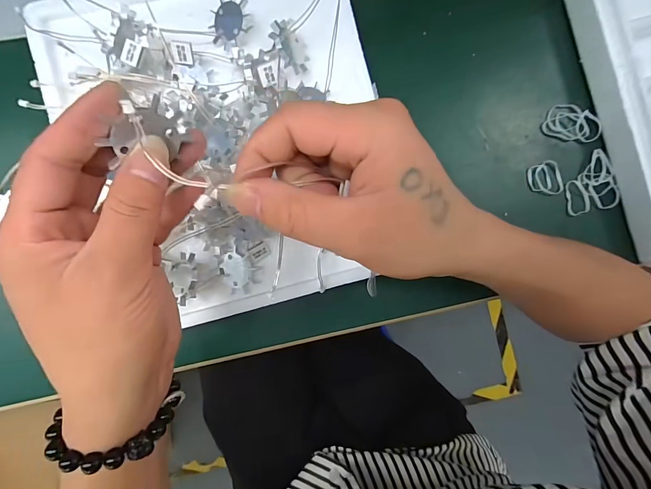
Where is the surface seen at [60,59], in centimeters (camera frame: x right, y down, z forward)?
(-21.0, -14.7, 28.4)

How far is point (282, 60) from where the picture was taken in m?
0.277

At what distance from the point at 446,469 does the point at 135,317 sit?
380 mm

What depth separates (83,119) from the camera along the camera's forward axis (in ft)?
0.500

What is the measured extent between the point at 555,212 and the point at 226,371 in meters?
0.382

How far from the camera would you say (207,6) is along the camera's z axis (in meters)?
0.294

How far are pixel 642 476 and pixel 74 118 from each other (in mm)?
364

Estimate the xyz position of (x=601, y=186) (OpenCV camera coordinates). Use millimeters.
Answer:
(257, -54, 333)

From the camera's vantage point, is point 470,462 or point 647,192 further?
point 470,462

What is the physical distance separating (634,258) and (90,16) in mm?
523

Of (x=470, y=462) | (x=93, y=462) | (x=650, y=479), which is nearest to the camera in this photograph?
(x=93, y=462)

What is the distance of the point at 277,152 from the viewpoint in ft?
0.512

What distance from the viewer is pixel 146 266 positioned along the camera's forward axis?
0.527 ft

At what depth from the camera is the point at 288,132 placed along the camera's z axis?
15.1cm

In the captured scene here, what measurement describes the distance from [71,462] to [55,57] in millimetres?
288

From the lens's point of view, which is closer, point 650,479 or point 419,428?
point 650,479

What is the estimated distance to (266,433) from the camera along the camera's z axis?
0.413m

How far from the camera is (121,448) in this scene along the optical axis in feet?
0.609

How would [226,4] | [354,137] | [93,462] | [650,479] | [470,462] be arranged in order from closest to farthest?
[354,137] < [93,462] < [650,479] < [226,4] < [470,462]

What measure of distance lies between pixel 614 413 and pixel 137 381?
1.009 ft

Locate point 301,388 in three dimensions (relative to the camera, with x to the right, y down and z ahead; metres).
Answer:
(-0.030, 0.180, 0.448)

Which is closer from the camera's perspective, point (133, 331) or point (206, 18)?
point (133, 331)

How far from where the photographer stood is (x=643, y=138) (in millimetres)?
303
